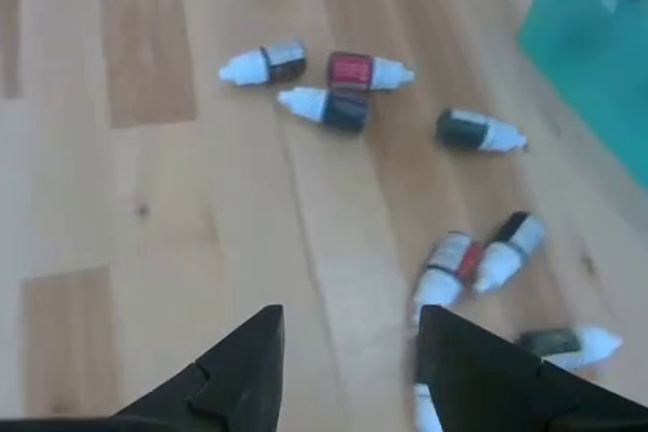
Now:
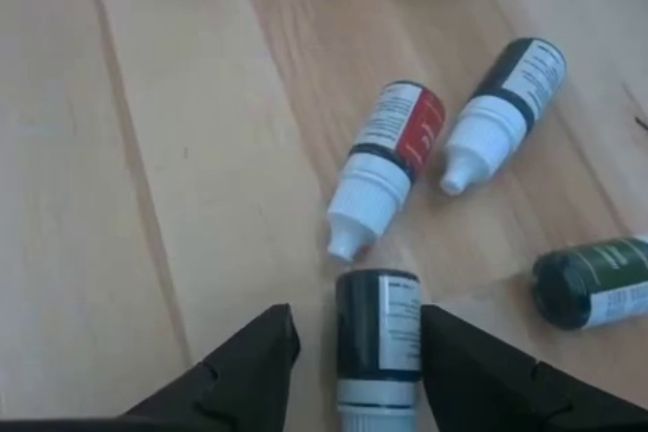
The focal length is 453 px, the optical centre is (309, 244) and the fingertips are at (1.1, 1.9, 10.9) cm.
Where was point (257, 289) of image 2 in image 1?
[371, 337]
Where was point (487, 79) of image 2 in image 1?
[502, 232]
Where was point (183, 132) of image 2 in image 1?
[337, 245]
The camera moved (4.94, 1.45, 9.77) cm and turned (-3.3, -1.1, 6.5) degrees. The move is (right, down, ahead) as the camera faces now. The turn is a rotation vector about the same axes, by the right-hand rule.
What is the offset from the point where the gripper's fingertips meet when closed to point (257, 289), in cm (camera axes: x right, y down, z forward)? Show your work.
Match in image 1: (371, 337)
Lens distortion: small
Without the rotation = (371, 337) rotated by (3.3, 1.1, -6.5) degrees = (388, 302)
Disparity in x = 388 - 257 = 131 px
Pixels from centre = 388 - 309 = 79 px
Depth = (focal length * move right - pixels from centre * move ahead) / disparity = (453 * 4.94 - 79 * 9.77) / 131 = (2237.82 - 771.83) / 131 = 1465.99 / 131 = 11.2 cm
Right of the camera = (x - centre x) * depth / focal length = (257 - 309) * 11.2 / 453 = -1.3 cm
Down from the camera = (y - centre y) * depth / focal length = (289 - 244) * 11.2 / 453 = 1.1 cm
From the fingertips = (right, down, depth) - fingertips = (-1.3, 1.1, 11.2) - (1.1, 1.9, 10.9) = (-2.4, -0.8, 0.3) cm
Is that point where the fingertips would close? maybe
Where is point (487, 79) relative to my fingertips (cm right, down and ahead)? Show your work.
Match in image 1: (502, 232)
Lens distortion: small
Without the rotation = (502, 232) rotated by (3.3, 1.1, -6.5) degrees = (509, 183)
Disparity in y = 183 - 79 = 104 px
Pixels from centre = 183 - 244 = -61 px
Depth = (focal length * move down - pixels from centre * move ahead) / disparity = (453 * 1.45 - (-61) * 9.77) / 104 = (656.85 - (-595.97)) / 104 = 1252.82 / 104 = 12.0 cm
Right of the camera = (x - centre x) * depth / focal length = (487 - 309) * 12.0 / 453 = 4.7 cm
Down from the camera = (y - centre y) * depth / focal length = (79 - 244) * 12.0 / 453 = -4.4 cm
From the fingertips = (right, down, depth) - fingertips = (4.7, -4.4, 12.0) - (1.1, 1.9, 10.9) = (3.6, -6.3, 1.1) cm
Is that point where the fingertips would close? no
